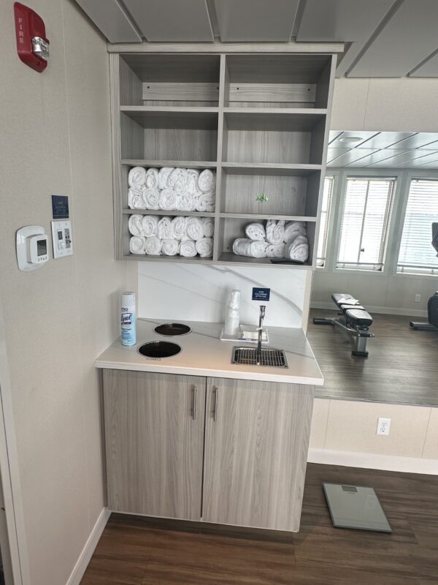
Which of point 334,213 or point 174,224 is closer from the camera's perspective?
point 174,224

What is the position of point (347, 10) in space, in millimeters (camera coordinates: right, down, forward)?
(462, -1015, 1255)

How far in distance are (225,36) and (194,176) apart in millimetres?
592

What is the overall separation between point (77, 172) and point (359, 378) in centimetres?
258

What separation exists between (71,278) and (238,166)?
915 mm

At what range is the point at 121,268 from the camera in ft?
6.30

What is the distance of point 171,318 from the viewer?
2.22m

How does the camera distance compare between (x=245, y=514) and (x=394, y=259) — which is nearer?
(x=245, y=514)

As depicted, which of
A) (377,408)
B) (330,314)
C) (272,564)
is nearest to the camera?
(272,564)

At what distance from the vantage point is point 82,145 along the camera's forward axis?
1392mm

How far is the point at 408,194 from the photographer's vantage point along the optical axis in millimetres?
5320

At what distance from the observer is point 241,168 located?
176cm

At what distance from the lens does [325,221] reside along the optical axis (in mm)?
5551

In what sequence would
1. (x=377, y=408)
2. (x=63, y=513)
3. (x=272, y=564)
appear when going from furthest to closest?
(x=377, y=408) > (x=272, y=564) > (x=63, y=513)

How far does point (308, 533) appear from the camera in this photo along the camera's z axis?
1.83 meters

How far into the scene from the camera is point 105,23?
1.40 meters

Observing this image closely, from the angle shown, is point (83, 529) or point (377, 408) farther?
point (377, 408)

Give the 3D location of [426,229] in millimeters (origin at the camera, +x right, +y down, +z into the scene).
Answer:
(3240, -974, 5430)

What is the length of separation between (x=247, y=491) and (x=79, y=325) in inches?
44.5

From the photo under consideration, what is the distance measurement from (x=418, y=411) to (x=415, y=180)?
4242 millimetres

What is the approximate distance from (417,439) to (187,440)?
1.58 metres

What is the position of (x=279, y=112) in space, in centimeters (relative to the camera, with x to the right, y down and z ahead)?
(27, -81, 157)

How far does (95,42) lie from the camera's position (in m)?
1.46
